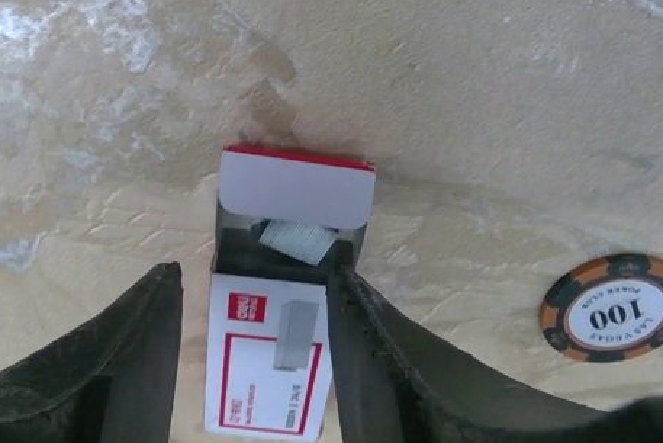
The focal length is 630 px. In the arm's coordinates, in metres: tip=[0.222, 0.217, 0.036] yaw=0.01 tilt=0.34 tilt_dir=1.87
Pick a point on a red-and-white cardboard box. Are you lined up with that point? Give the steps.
Red-and-white cardboard box: at (270, 356)
Spot straight below the gripper: (257, 273)
Gap right in the image ≈ 0.003 m
Gap up in the image ≈ -0.030 m
Image right, in the arm's axes = (cos(yaw), sin(yaw)) = (cos(0.01), sin(0.01)) = (1.000, 0.010)
Image up, in the arm's axes = (-sin(yaw), cos(yaw)) = (-0.010, 1.000)
Move = gap right × image right + gap up × image up = 0.003 × (1.000, 0.010) + (-0.030) × (-0.010, 1.000) = (0.003, -0.030) m
New position = tip + move = (0.222, 0.217) + (0.003, -0.030) = (0.225, 0.187) m
Distance to move = √(0.003² + (-0.030)²) = 0.030 m
Lined up (within 0.02 m)? 0.030 ≥ 0.02, so no
